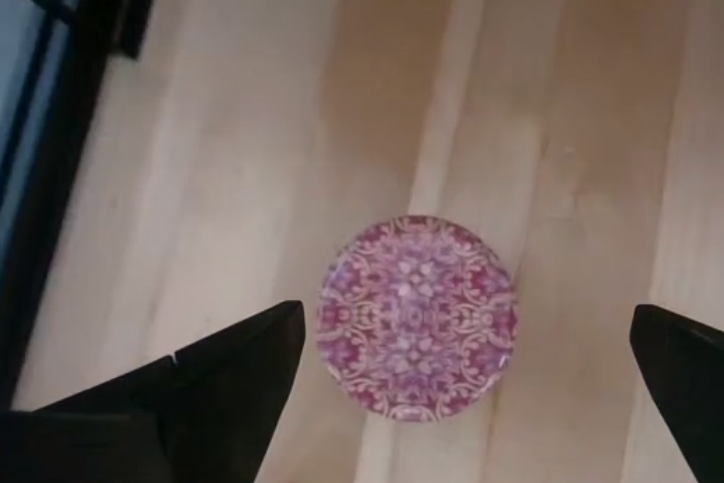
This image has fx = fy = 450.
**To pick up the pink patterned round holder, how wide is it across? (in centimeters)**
I'd say 5.9 cm.

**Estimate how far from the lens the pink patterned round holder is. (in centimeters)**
I'd say 13.5 cm.

